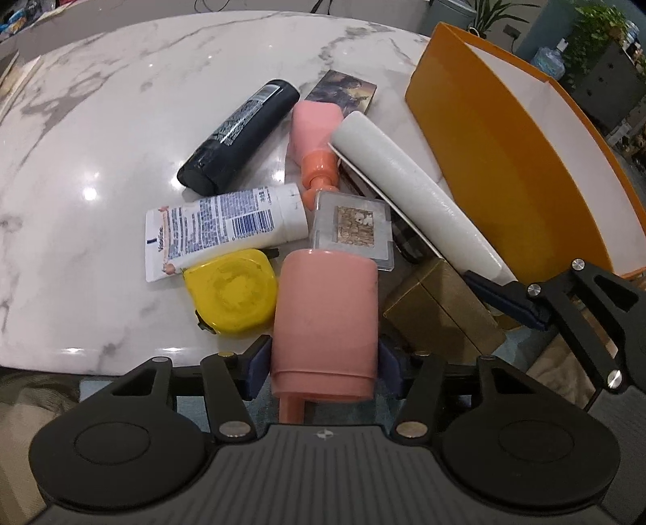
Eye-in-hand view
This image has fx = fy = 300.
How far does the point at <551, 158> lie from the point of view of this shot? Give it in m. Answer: 0.146 m
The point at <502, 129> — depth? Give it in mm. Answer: 183 mm
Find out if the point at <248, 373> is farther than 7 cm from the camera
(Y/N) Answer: Y
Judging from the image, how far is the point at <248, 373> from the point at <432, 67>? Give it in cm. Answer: 31.2 cm
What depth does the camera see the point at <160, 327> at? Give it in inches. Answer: 6.5 in
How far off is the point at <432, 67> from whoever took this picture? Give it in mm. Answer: 242 mm
